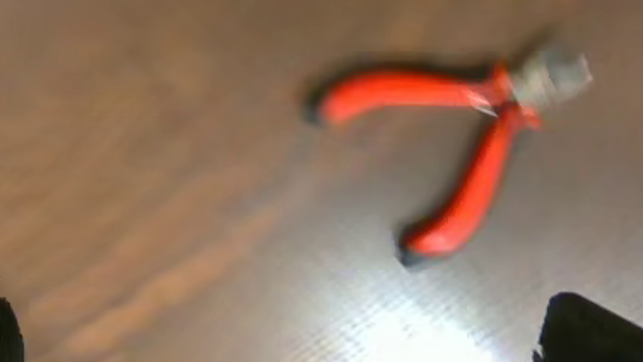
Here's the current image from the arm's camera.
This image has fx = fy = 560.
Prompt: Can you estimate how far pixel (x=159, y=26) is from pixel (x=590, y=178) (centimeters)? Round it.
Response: 19 centimeters

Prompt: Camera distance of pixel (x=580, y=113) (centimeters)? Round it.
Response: 23 centimeters

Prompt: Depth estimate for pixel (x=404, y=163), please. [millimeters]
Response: 240 millimeters

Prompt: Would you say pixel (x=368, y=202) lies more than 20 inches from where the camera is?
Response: no

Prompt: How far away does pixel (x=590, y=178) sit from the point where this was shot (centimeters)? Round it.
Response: 23 centimeters

